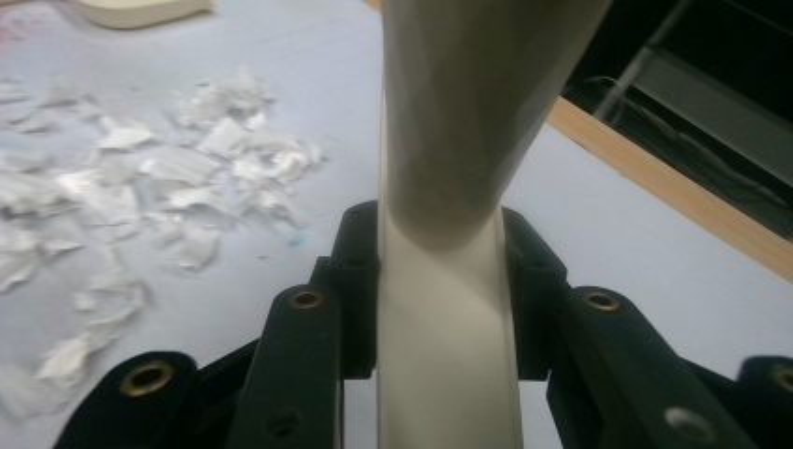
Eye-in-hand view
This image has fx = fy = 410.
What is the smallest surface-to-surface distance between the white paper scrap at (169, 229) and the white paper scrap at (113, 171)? 30 mm
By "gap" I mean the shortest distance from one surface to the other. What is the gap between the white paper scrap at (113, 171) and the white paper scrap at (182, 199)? 25 mm
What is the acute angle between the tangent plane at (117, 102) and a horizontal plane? 0 degrees
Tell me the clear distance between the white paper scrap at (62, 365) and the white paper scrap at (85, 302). 14 mm
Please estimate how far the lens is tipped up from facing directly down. 39 degrees
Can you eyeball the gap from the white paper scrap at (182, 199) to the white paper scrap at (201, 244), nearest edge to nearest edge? 14 mm
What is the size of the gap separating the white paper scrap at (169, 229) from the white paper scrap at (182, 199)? 8 mm
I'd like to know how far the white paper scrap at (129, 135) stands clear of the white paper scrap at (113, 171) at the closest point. 11 mm
